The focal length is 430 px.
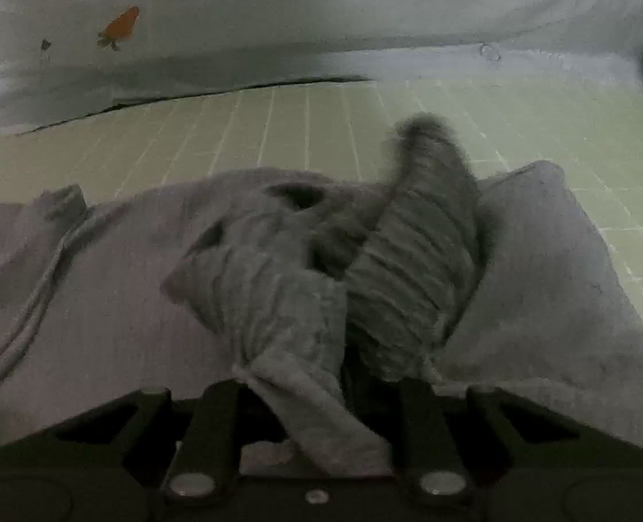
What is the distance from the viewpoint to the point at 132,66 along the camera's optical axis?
434 mm

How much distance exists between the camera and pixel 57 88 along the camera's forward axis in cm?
44.9

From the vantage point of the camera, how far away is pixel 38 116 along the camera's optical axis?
475 millimetres

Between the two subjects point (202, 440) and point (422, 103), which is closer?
point (202, 440)

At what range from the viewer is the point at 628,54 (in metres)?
0.453

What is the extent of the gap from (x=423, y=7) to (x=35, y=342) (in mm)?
481

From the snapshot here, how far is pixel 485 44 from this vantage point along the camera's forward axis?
0.456m

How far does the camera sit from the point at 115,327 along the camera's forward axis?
7.20 inches

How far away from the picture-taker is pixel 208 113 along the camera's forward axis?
1.381 ft

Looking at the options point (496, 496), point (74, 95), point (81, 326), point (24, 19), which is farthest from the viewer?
point (74, 95)

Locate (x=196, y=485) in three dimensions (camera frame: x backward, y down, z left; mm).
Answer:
(-53, 32, 18)

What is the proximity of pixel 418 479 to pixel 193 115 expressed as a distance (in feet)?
1.435

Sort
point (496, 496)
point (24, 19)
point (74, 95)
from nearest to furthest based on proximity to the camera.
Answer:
point (496, 496), point (24, 19), point (74, 95)

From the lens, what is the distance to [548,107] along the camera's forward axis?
0.392 metres

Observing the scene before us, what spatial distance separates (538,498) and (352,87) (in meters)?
0.457

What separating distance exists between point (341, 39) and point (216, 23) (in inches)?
5.61

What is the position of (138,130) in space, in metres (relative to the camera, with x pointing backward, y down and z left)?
(-0.410, -0.139, 0.197)

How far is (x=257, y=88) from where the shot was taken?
475 mm

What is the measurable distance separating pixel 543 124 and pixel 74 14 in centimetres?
52.8

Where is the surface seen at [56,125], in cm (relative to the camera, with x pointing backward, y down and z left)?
(-47.5, -18.3, 36.2)

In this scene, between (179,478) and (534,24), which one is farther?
(534,24)

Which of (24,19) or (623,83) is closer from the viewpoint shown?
(24,19)

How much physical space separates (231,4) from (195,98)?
4.79 inches
